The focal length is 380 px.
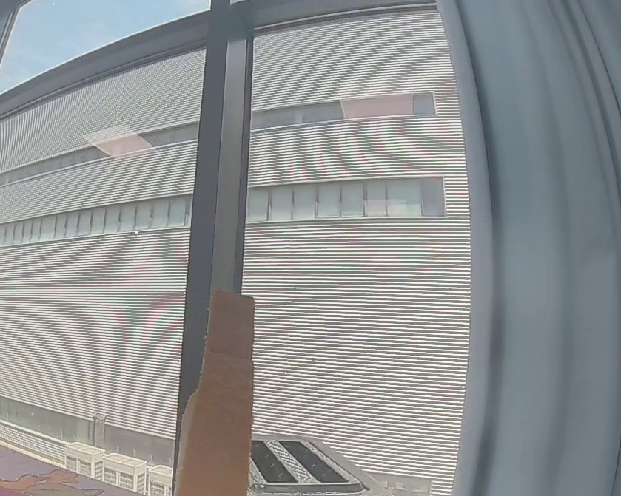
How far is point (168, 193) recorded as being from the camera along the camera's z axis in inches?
40.47

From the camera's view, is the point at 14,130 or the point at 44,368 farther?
the point at 14,130

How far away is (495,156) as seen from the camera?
0.67 metres

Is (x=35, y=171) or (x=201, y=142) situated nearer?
(x=201, y=142)

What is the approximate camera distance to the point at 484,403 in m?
0.58

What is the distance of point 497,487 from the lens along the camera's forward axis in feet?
1.70

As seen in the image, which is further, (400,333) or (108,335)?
(108,335)

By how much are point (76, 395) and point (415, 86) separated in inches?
49.37

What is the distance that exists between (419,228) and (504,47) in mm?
393

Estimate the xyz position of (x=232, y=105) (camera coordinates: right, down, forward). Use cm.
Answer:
(-19.0, -37.8, 98.5)

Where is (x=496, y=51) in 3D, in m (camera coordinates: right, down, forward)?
(0.358, -0.370, 0.694)

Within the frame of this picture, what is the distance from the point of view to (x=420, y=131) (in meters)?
0.91

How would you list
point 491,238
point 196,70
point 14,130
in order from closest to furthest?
point 491,238 → point 196,70 → point 14,130

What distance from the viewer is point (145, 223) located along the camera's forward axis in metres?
1.02

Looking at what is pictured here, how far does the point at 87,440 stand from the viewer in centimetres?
89.4

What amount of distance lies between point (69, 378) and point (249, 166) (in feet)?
2.71

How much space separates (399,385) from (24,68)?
1994mm

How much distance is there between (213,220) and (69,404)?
72.7cm

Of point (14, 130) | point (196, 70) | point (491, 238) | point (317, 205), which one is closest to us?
point (491, 238)

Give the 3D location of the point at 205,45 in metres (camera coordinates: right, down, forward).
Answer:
(-0.287, -0.628, 1.100)

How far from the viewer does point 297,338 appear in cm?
84.8

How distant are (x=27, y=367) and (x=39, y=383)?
9.0 centimetres

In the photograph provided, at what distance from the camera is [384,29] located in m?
1.00
